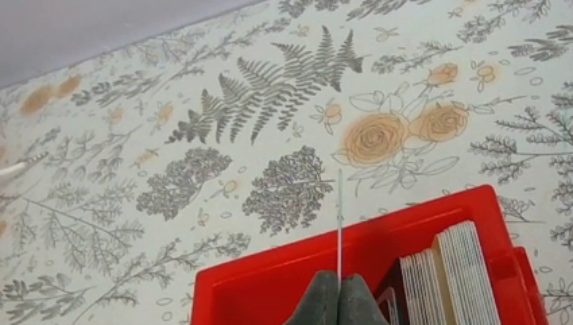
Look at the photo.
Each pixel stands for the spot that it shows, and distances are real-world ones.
Input: So how far is point (235, 287) from point (198, 147)?
Output: 21.3 cm
Input: Estimate the distance from the camera to point (521, 310).
Output: 16.0 cm
Input: Point (235, 287) is how far from the camera?
Output: 22.1 cm
